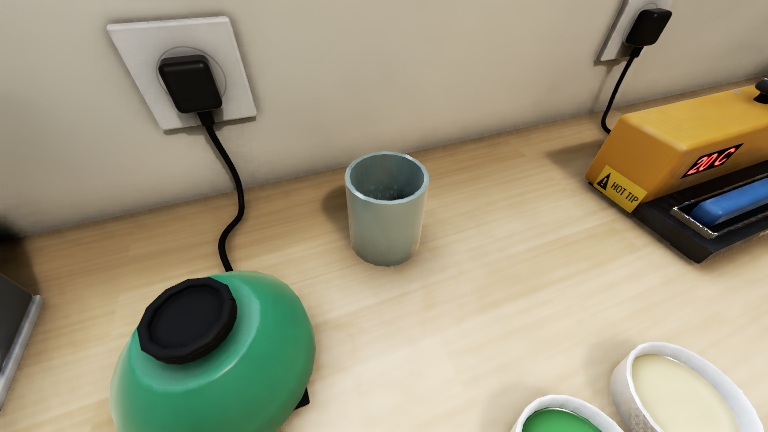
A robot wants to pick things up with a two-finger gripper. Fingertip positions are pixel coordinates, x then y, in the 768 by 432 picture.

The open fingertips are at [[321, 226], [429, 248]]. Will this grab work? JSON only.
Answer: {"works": false, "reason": "slips"}

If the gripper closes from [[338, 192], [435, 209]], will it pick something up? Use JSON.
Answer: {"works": true}

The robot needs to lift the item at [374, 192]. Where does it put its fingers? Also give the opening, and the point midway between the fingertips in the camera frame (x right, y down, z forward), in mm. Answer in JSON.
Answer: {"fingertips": [[335, 200], [436, 203]], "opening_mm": 90, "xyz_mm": [2, -12, 274]}

